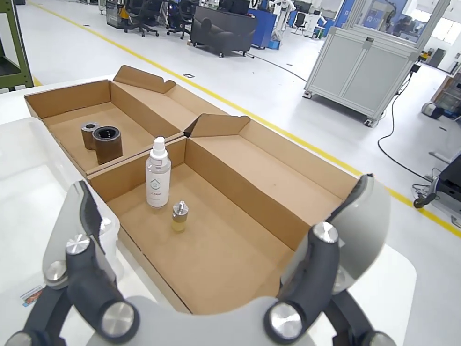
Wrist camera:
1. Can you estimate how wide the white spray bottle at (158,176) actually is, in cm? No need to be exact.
4 centimetres
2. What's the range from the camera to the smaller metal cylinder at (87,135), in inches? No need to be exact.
18 inches
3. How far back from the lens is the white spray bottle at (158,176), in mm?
353 millimetres
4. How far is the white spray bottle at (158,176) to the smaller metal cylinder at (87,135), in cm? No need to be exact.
22 centimetres
